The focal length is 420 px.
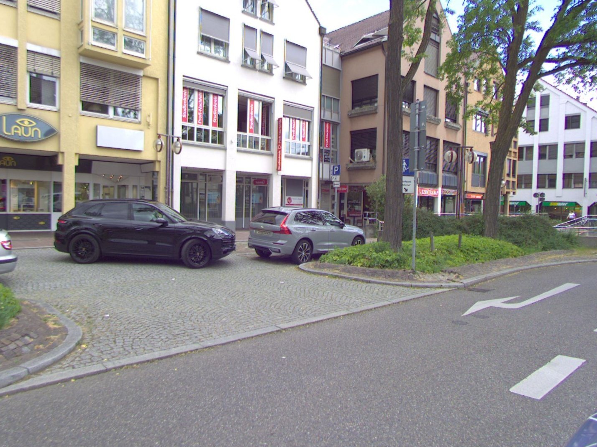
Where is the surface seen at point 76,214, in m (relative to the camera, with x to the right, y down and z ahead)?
(-5.82, -0.22, 10.52)

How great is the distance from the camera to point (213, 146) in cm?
1981

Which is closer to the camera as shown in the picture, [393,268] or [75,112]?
[393,268]

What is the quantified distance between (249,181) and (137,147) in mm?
9058

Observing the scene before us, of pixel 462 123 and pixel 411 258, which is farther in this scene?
pixel 462 123

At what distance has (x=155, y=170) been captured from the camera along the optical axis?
18.2 meters

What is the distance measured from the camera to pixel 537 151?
170ft

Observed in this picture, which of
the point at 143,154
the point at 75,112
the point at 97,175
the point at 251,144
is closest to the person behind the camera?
the point at 75,112

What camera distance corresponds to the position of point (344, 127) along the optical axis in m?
28.2

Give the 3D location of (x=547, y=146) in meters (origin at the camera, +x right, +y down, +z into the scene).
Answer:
(31.28, -9.42, 54.53)

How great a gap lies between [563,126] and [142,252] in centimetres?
5373

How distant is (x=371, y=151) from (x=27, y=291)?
73.5 feet

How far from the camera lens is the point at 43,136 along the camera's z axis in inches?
571

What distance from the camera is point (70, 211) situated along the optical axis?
1039 cm

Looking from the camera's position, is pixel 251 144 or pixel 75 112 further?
pixel 251 144

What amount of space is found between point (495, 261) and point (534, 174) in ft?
155

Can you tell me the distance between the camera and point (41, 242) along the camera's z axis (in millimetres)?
13553

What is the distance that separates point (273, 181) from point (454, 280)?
14.7m

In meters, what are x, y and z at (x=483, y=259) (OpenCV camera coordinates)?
(5.08, 0.94, 11.89)

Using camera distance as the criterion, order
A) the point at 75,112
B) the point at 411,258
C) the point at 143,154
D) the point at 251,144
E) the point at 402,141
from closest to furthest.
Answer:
the point at 411,258, the point at 402,141, the point at 75,112, the point at 143,154, the point at 251,144

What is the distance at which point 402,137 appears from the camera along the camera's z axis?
36.4 ft

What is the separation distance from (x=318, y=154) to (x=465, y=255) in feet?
47.0

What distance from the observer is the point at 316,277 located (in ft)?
32.0
